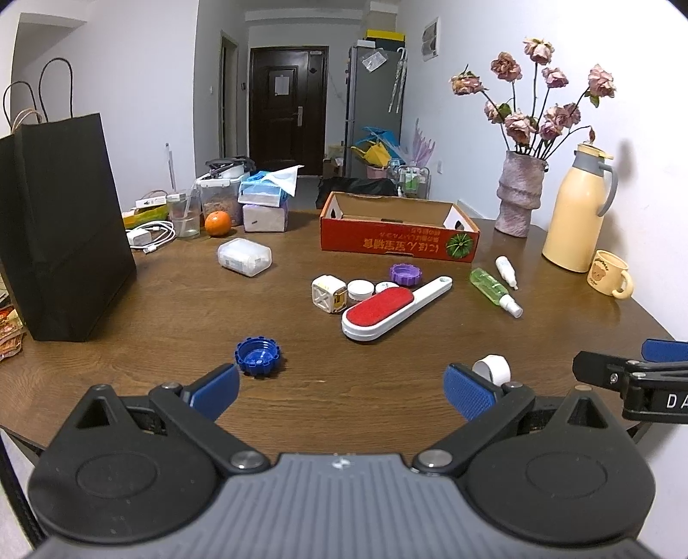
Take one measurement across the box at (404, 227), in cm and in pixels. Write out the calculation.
Actual size ~ 32.5 cm
Opposite edges: (320, 220), (479, 234)
Size in the image = sqrt((479 - 320)**2 + (234 - 220)**2) = 160 px
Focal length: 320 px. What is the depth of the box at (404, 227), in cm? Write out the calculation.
Distance = focal length * actual size / size in the image = 320 * 32.5 / 160 = 65.0 cm
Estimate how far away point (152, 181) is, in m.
2.56
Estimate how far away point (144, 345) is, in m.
0.38
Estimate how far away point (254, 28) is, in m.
3.49
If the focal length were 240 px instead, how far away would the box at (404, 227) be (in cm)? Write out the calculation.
Distance = focal length * actual size / size in the image = 240 * 32.5 / 160 = 48.8 cm
